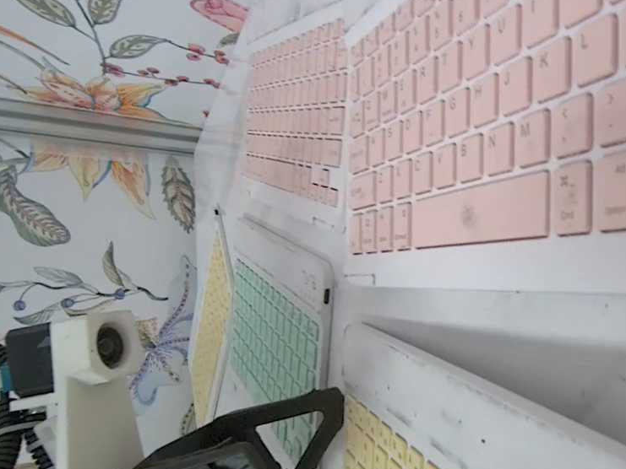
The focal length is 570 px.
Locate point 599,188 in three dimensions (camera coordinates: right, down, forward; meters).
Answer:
(0.073, -0.012, 0.133)

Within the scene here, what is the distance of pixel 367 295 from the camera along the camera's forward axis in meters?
0.294

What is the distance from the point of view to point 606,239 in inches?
5.17

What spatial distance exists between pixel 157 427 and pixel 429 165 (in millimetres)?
695

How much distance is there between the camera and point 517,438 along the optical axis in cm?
14.9

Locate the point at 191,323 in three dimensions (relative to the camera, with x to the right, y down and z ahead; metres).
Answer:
(-0.155, 0.119, 0.863)

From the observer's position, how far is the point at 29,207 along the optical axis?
2.783 ft

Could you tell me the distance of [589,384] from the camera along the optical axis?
0.146m

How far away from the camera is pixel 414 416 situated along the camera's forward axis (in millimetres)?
217

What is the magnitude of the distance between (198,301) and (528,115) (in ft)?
2.102

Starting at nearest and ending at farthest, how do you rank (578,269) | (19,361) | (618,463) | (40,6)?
(618,463), (578,269), (19,361), (40,6)

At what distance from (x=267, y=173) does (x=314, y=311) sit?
15.1cm

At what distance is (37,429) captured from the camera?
0.306 m

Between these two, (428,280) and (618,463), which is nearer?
(618,463)

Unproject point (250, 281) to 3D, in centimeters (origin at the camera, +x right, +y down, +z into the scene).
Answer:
(-4.7, 3.9, 52.0)

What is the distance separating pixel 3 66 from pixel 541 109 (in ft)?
2.444

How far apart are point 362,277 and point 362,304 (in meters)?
0.033

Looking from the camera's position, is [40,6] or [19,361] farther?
[40,6]

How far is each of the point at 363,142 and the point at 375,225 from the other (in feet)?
0.132

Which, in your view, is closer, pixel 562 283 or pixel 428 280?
pixel 562 283

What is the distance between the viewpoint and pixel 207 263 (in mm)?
752

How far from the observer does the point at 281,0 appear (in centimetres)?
44.4

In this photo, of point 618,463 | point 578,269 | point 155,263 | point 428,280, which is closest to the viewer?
point 618,463
